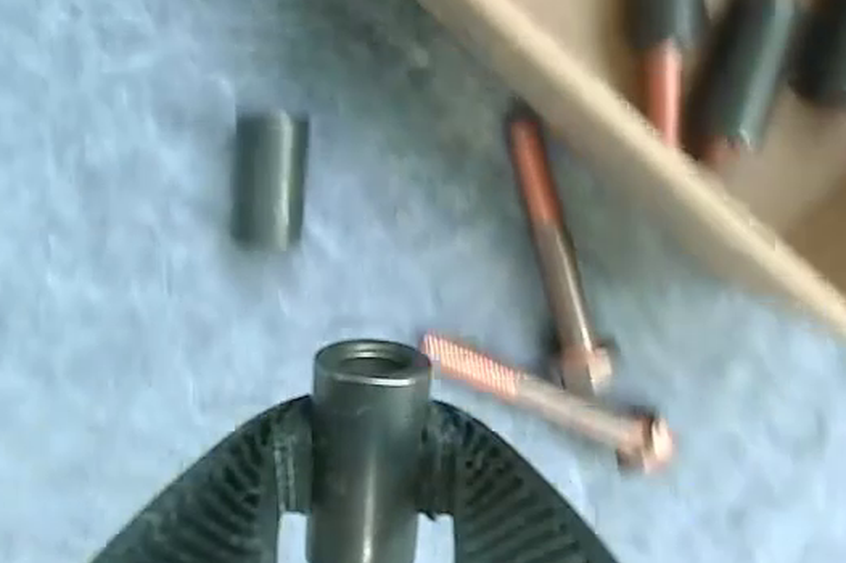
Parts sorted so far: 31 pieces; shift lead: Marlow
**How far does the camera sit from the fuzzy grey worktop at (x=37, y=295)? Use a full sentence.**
Relative to the camera, the fuzzy grey worktop at (x=37, y=295) sits at a depth of 0.195 m.

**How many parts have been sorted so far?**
31 pieces

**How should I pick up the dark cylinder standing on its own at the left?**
Grip it gently across its curved sides so that it doesn't roll away.

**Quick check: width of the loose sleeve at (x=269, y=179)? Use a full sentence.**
The width across the loose sleeve at (x=269, y=179) works out to 0.019 m.

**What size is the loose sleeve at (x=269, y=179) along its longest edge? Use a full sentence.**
Measured along its longest side, the loose sleeve at (x=269, y=179) is about 0.033 m.

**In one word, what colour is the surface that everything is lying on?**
Blue-grey

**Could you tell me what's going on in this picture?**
A ribbed black gripper is holding a hollow metal cylinder over a mottled blue-grey surface. Other parts lie beyond it, including a similar cylinder and coppery bolts. At the top right, more dark and reddish parts sit behind a tan edge.

